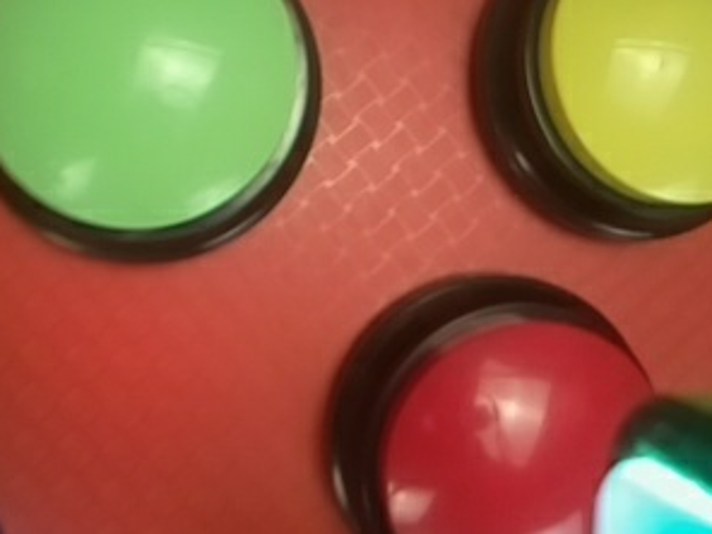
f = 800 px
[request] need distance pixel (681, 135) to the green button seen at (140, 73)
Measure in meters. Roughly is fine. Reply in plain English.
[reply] The distance of pixel (681, 135) from the green button seen at (140, 73) is about 0.12 m.
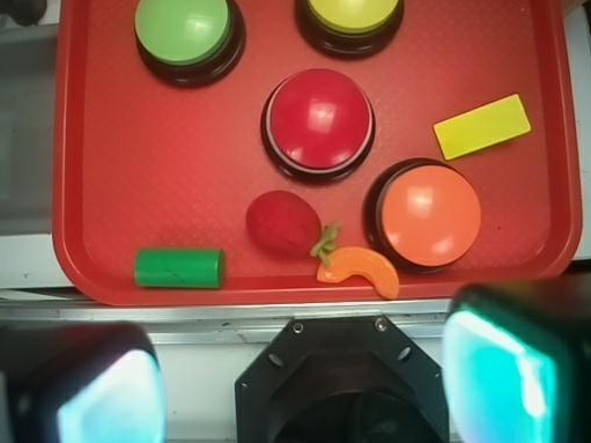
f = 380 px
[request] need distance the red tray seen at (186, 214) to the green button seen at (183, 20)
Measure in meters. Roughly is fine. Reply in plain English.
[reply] The distance of the red tray seen at (186, 214) from the green button seen at (183, 20) is about 0.14 m.
